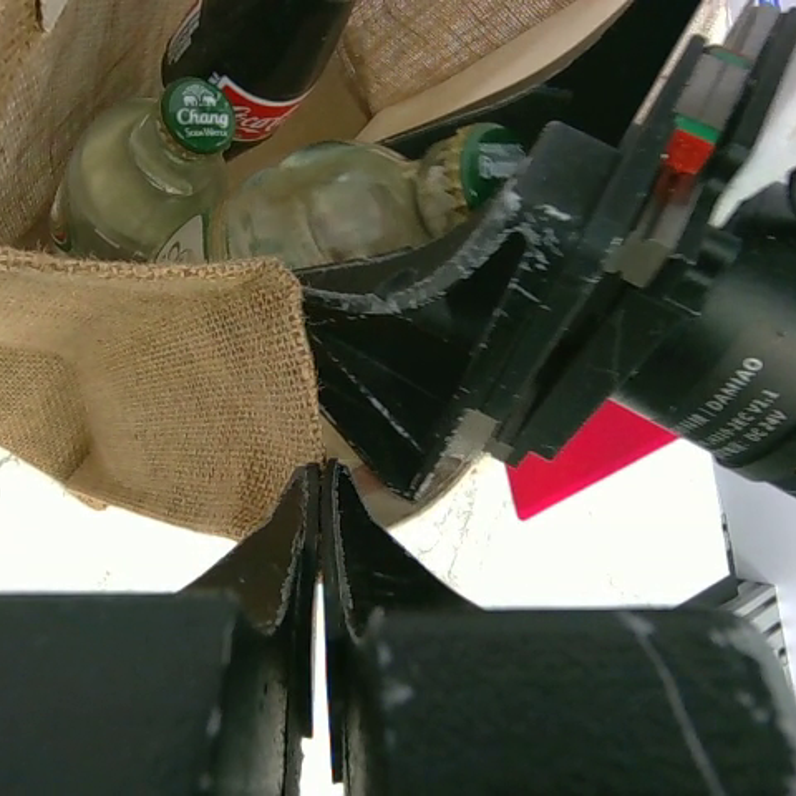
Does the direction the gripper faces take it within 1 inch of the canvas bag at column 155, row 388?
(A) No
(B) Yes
A

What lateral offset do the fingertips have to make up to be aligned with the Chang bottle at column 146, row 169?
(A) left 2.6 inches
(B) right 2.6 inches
A

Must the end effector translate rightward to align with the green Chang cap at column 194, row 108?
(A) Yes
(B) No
B

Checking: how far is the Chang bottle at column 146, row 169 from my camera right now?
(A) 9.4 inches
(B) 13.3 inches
A

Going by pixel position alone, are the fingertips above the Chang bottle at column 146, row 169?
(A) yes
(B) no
B

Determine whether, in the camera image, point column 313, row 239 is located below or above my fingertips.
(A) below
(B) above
B

